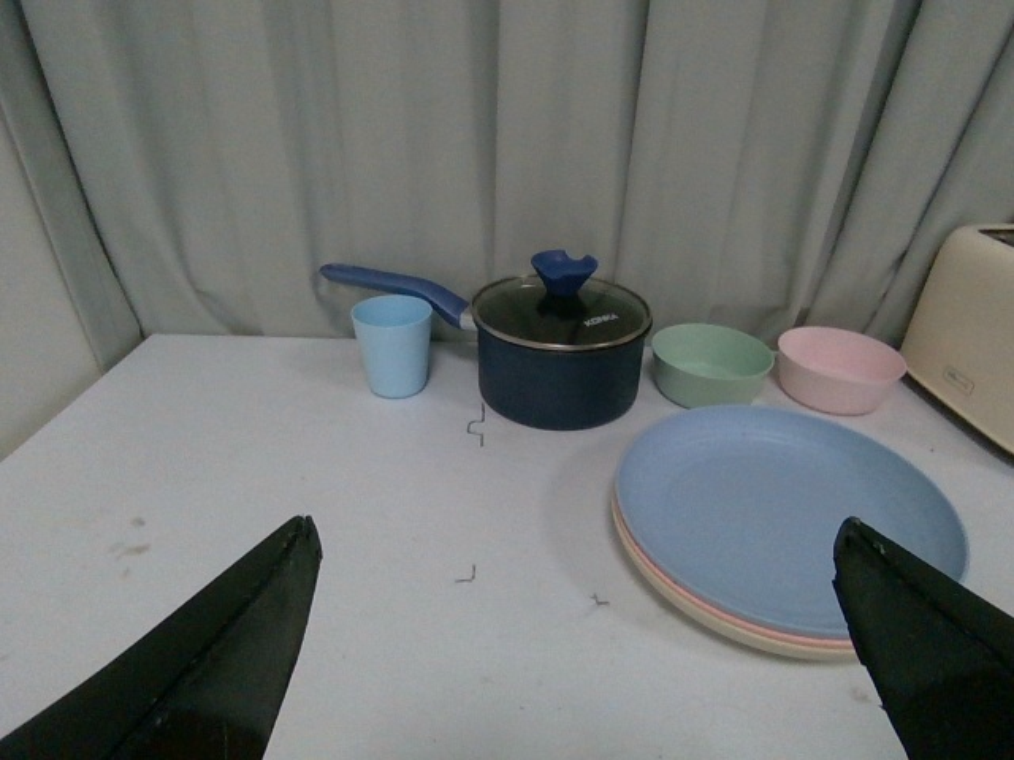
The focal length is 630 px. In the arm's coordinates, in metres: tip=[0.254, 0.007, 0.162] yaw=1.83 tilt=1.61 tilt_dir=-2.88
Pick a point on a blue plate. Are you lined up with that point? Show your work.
Blue plate: pixel (788, 510)
Spot straight below the gripper: below the image
Gap right in the image ≈ 0.215 m
Gap up in the image ≈ 0.299 m
Image right, in the arm's axes = (cos(yaw), sin(yaw)) = (cos(1.83), sin(1.83)) = (-0.256, 0.967)
Image up, in the arm's axes = (-sin(yaw), cos(yaw)) = (-0.967, -0.256)
Move = gap right * image right + gap up * image up = 0.215 * (-0.256, 0.967) + 0.299 * (-0.967, -0.256) = (-0.344, 0.131) m
Goal = tip + move = (0.254, 0.007) + (-0.344, 0.131) = (-0.090, 0.138) m
Length of the move = sqrt((-0.344)^2 + 0.131^2) = 0.368 m
Lined up (within 0.02 m)? 0.368 >= 0.02, so no
